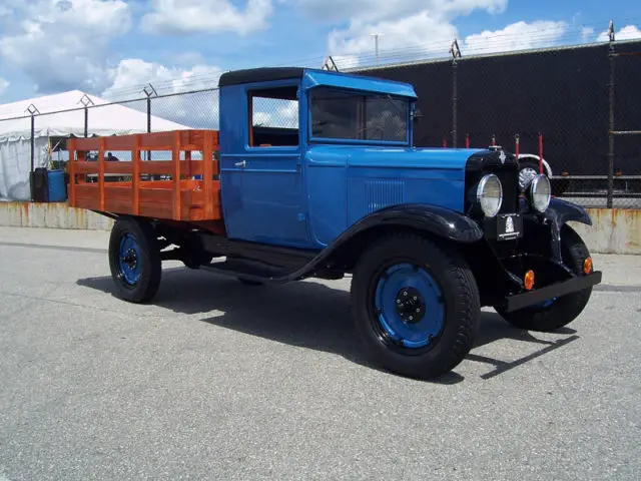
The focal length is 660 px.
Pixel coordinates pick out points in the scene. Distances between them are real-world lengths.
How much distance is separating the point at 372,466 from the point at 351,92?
332cm

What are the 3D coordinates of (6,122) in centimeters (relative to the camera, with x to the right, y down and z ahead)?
(-862, -323, 1823)

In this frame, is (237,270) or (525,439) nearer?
(525,439)

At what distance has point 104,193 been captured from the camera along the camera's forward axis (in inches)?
276

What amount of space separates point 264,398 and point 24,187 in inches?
616

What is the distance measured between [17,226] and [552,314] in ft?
43.7

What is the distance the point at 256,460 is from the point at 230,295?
4051 millimetres

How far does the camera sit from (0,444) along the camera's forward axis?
331 centimetres

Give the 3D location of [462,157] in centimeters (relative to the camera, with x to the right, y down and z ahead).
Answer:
(92, -54, 432)

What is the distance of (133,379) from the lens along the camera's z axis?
4.25 meters

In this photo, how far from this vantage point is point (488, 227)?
429 cm

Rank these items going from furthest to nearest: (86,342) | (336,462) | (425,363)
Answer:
(86,342)
(425,363)
(336,462)

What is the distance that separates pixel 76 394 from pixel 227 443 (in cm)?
124

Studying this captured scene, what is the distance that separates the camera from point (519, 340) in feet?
16.8

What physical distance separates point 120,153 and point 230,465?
46.5 feet

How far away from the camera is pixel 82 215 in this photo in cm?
1382

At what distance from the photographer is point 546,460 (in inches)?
119

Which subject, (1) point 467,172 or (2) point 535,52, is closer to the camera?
(1) point 467,172

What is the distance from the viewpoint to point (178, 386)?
162 inches

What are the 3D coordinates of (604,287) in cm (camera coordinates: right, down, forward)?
(299, 49, 699)

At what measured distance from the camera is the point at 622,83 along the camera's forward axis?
11.1 metres

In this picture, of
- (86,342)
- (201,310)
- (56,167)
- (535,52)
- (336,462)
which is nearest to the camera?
(336,462)

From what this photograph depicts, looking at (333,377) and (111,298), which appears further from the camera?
(111,298)
